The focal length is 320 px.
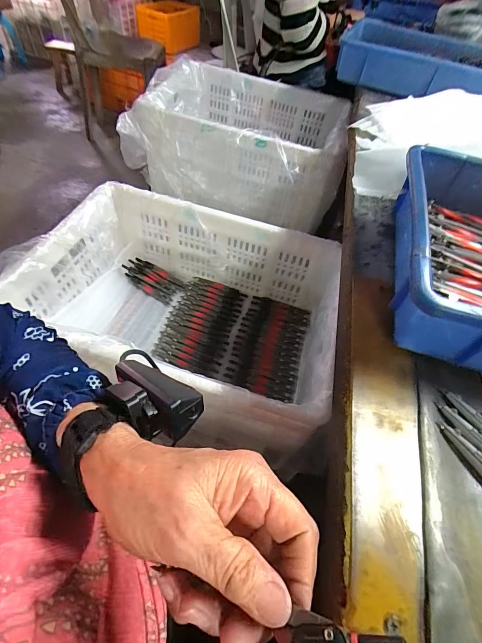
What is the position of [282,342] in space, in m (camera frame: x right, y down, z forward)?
(0.084, 0.041, 0.644)

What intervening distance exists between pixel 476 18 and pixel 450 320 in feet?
4.209

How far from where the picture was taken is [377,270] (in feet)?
1.202

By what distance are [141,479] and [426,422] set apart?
0.218 meters

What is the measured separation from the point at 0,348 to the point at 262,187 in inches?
26.90

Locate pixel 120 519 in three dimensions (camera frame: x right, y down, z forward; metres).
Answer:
(-0.056, 0.092, 0.148)

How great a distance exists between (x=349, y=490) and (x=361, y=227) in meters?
0.316

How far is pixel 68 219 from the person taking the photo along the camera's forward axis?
53.5 cm

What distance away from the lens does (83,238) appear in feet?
1.868

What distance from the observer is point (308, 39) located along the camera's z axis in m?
0.960

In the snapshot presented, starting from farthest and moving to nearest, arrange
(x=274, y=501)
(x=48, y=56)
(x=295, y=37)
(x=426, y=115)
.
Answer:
(x=48, y=56), (x=295, y=37), (x=426, y=115), (x=274, y=501)

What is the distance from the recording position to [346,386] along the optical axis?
0.281 m

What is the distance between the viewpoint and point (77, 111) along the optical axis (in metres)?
1.897

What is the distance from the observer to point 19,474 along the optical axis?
187 millimetres

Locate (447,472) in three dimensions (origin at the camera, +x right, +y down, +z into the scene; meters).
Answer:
(0.150, 0.109, 0.232)

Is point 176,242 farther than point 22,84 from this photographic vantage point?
No

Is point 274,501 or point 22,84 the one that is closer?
point 274,501

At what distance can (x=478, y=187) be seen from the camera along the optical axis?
1.321ft

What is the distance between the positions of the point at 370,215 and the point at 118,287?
49.9 centimetres

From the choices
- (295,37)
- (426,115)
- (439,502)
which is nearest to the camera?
(439,502)

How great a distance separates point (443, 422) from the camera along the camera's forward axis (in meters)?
0.252

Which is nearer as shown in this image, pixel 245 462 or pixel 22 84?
pixel 245 462

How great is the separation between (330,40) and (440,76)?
56.7 centimetres
